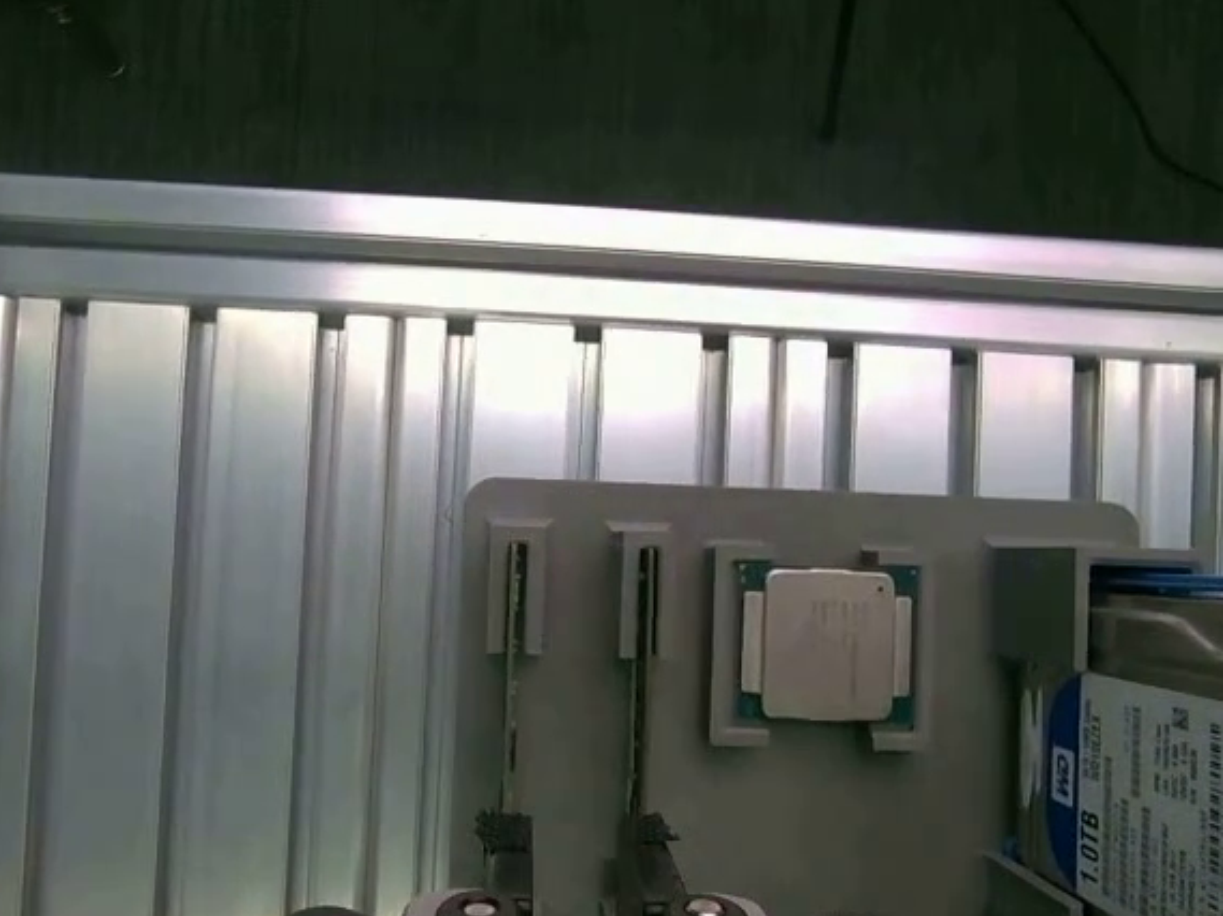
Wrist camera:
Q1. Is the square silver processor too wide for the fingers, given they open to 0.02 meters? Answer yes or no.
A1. yes

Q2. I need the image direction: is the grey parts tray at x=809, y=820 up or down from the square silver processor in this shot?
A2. down

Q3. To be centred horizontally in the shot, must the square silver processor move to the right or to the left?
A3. left

